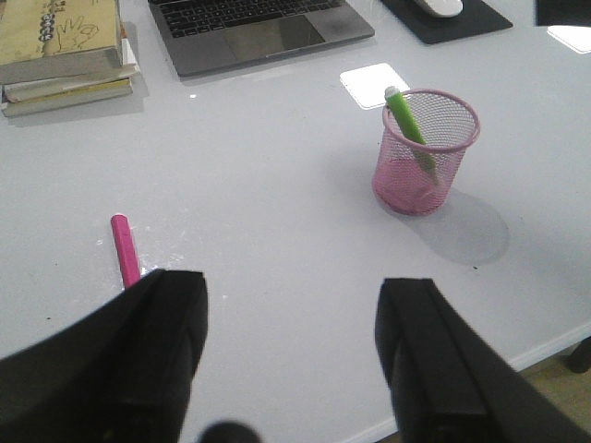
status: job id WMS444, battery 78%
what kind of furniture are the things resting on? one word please table
the pink marker at pixel (125, 250) or point (99, 314) nearer to camera The nearer one is point (99, 314).
From where the camera stands, is point (569, 327) or point (332, 120) closer? That would be point (569, 327).
Looking at this photo, what's the depth of point (280, 132) (millimetres)? No need to be exact. 554 mm.
Depth estimate for point (191, 209), please. I need it in millimetres. No need to be exact. About 475 mm from the camera.
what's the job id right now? the job id is WMS444.
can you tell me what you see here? a white table with a pink marker lying on it, a pink mesh cup holding a green marker, a stack of books and part of a laptop, with dark gripper fingers at the bottom edge.
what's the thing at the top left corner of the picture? a stack of books
